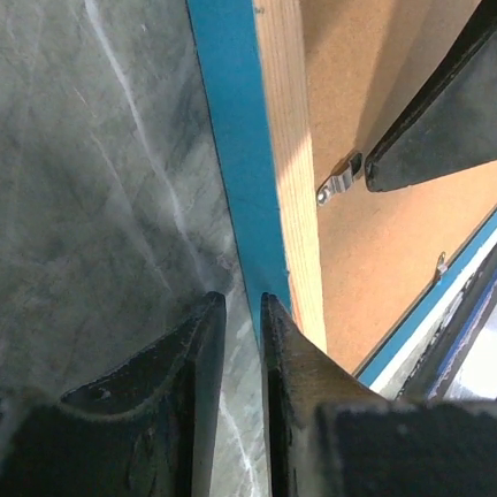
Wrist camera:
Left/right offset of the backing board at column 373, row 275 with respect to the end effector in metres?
right: 0.054m
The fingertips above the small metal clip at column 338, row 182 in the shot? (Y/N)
N
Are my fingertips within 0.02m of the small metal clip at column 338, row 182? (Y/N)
N
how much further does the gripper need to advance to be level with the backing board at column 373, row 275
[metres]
0.043m
